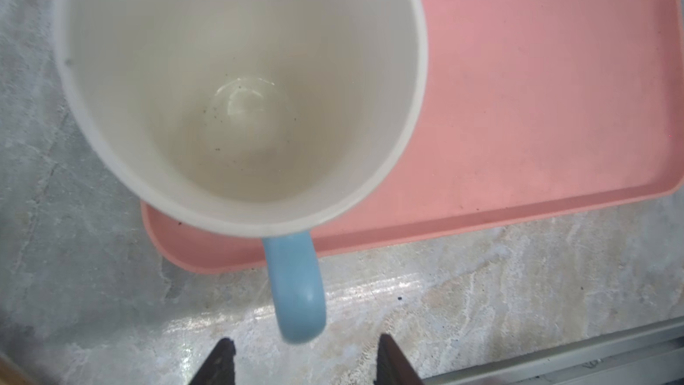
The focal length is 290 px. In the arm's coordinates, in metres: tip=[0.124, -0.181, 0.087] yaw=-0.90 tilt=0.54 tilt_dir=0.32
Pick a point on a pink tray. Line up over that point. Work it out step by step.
Pink tray: at (544, 77)
Going straight down, the gripper lands at: (275, 283)
Error right in the picture ~ 0.182 m
Error up in the picture ~ 0.121 m
Picture right, in the arm's axes = (cos(yaw), sin(yaw)) = (cos(-0.90), sin(-0.90)) = (0.622, -0.783)
Picture up, in the arm's axes = (-sin(yaw), cos(yaw)) = (0.783, 0.622)
Move = error right * picture right + error up * picture up = 0.182 * (0.622, -0.783) + 0.121 * (0.783, 0.622) = (0.208, -0.067) m
New position = tip + move = (0.124, -0.181) + (0.208, -0.067) = (0.332, -0.248) m
Length of the move = sqrt(0.208**2 + (-0.067)**2) = 0.219 m
Lined up to begin with (within 0.02 m)? 0.219 >= 0.02, so no
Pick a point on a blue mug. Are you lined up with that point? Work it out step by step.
Blue mug: at (243, 77)
Going straight down, the gripper lands at: (275, 283)
Error right in the picture ~ -0.019 m
Error up in the picture ~ 0.103 m
Picture right, in the arm's axes = (cos(yaw), sin(yaw)) = (cos(-0.90), sin(-0.90)) = (0.622, -0.783)
Picture up, in the arm's axes = (-sin(yaw), cos(yaw)) = (0.783, 0.622)
Move = error right * picture right + error up * picture up = -0.019 * (0.622, -0.783) + 0.103 * (0.783, 0.622) = (0.069, 0.079) m
New position = tip + move = (0.124, -0.181) + (0.069, 0.079) = (0.193, -0.102) m
Length of the move = sqrt(0.069**2 + 0.079**2) = 0.105 m
Lined up (within 0.02 m)? 0.105 >= 0.02, so no
